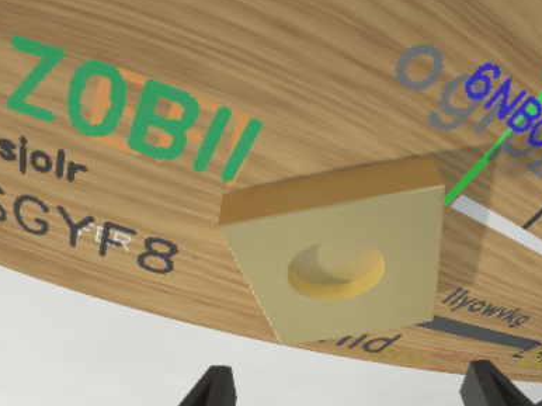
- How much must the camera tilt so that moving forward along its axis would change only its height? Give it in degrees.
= 42
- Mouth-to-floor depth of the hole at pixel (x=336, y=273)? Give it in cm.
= 0.7
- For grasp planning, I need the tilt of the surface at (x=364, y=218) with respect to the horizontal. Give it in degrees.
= 0
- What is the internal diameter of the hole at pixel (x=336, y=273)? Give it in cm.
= 3.0
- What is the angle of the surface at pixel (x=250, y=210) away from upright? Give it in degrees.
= 0
